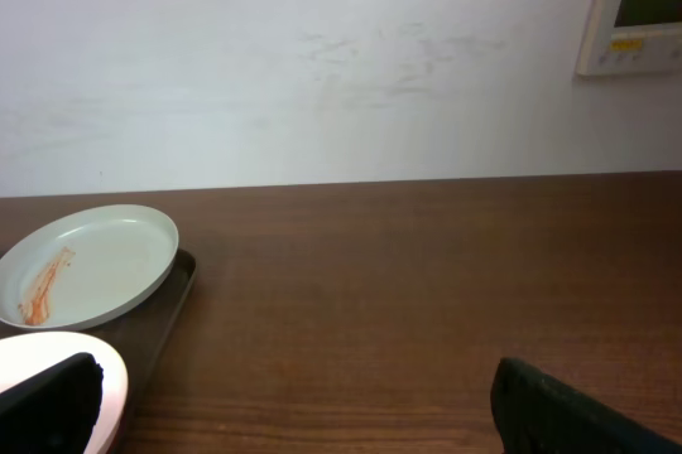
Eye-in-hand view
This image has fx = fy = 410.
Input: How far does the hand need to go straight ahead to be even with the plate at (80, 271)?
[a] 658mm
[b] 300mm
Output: b
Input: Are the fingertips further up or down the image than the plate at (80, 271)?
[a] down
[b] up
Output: a
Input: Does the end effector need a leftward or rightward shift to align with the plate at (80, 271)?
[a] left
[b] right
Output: a
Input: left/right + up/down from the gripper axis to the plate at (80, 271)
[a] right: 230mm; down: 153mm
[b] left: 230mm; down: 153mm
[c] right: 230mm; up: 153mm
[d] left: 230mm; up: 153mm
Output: b
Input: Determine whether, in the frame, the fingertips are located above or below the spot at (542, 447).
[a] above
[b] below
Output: a
